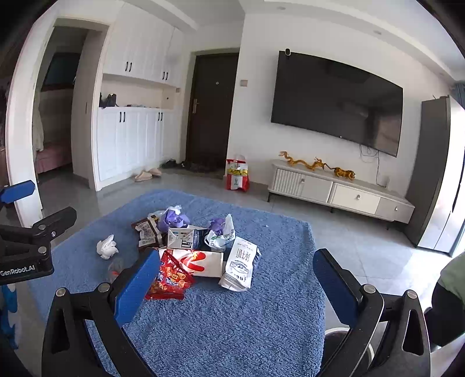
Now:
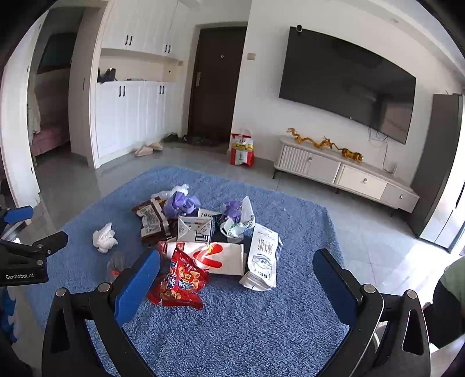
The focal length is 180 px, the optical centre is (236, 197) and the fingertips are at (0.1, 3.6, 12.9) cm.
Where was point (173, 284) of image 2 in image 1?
[161, 279]
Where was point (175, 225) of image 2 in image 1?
[166, 237]
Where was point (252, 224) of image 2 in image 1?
[232, 237]
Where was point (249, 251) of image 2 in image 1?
[228, 258]
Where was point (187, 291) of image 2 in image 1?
[173, 286]
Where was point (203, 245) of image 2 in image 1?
[188, 252]
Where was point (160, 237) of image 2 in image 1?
[155, 248]
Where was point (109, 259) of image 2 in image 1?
[110, 264]
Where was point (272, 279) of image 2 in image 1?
[247, 281]
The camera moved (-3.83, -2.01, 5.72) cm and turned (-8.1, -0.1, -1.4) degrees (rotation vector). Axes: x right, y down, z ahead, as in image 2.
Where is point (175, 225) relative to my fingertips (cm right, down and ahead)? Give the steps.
In image 1: (166, 237)
Lens distortion: too large to triangulate
Estimated depth ≈ 33.0 cm
Right of the camera ≈ -11.8 cm
Down from the camera ≈ 5.4 cm
Offset = (right, down, depth) − fingertips = (-11.8, 5.4, 33.0) − (0.1, 3.6, 12.9) = (-11.9, 1.8, 20.1) cm
Would the fingertips close on that exact spot? no
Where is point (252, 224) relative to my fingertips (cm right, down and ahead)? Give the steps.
In image 1: (232, 237)
Lens distortion: small
Without the rotation = (232, 237) rotated by (8.1, 0.1, 1.4) degrees = (232, 211)
Disparity in x = 232 − 252 = -20 px
Pixels from centre = 232 − 236 = -4 px
Depth = (focal length × move right − pixels from centre × move ahead) / disparity = (180 × (-3.83) − (-4) × 5.72) / (-20) = (-689.4 − (-22.88)) / (-20) = -666.52 / (-20) = 33.3 cm
Right of the camera = (x − centre x) × depth / focal length = (252 − 236) × 33.3 / 180 = 3.0 cm
Down from the camera = (y − centre y) × depth / focal length = (224 − 197) × 33.3 / 180 = 5.0 cm
Offset = (right, down, depth) − fingertips = (3.0, 5.0, 33.3) − (0.1, 3.6, 12.9) = (2.9, 1.4, 20.4) cm
Would the fingertips close on that exact spot? no
